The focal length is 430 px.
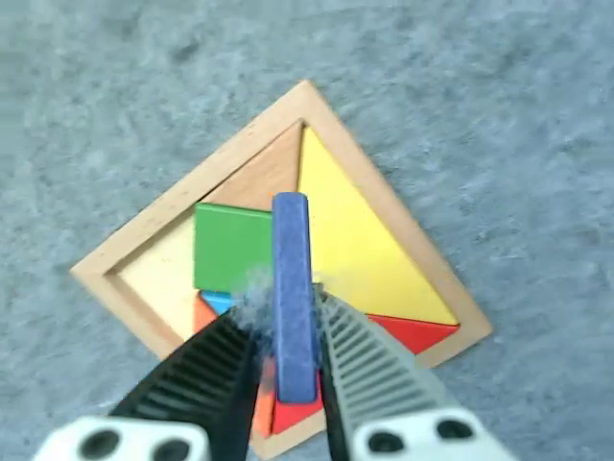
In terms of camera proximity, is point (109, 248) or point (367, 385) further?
point (109, 248)

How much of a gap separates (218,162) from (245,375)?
81 millimetres

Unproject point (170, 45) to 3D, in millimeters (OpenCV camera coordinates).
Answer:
(-47, -64, 150)

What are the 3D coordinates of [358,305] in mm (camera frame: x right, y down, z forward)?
(20, 29, 170)

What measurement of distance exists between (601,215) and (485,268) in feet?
0.148

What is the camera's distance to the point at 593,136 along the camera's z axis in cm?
15.3

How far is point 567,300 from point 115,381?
20.0cm

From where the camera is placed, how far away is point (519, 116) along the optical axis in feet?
0.498

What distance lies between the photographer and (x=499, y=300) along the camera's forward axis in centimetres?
17.7

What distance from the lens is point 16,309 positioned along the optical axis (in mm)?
191

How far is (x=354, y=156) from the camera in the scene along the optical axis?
0.496 ft

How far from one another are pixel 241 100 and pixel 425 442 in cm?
12.5

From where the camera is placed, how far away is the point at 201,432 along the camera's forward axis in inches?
2.96

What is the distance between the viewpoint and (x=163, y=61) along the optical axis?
152 mm

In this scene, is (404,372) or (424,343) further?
(424,343)

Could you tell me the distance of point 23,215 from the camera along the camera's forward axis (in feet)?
0.576

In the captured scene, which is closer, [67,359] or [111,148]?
[111,148]

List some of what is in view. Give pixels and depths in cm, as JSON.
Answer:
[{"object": "brown triangle", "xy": [264, 178], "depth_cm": 15.5}, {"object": "red triangle", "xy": [418, 331], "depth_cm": 17.4}, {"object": "yellow triangle", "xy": [355, 240], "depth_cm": 16.1}, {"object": "tray", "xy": [149, 222], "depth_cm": 16.4}, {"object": "green square", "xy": [233, 251], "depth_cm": 16.4}]
